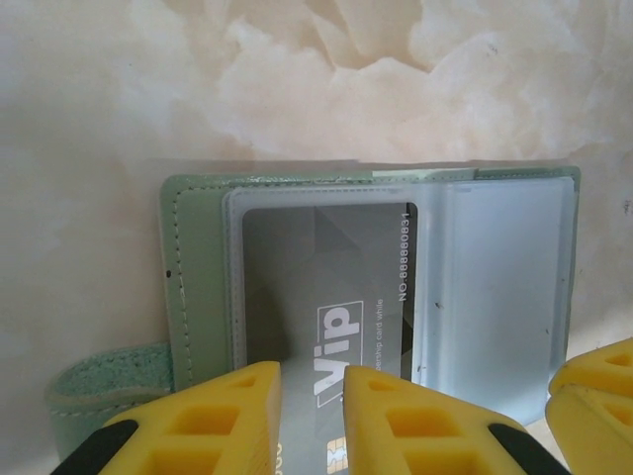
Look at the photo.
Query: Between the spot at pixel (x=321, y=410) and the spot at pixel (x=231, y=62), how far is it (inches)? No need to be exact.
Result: 4 inches
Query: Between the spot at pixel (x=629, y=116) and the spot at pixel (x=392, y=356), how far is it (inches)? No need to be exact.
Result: 6 inches
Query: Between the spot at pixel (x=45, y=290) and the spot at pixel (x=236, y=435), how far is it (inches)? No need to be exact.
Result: 2 inches
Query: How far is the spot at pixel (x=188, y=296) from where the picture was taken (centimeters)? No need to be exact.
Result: 9 centimeters
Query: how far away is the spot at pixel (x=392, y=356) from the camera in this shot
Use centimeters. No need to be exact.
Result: 12 centimeters
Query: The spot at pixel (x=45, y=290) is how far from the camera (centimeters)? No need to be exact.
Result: 8 centimeters
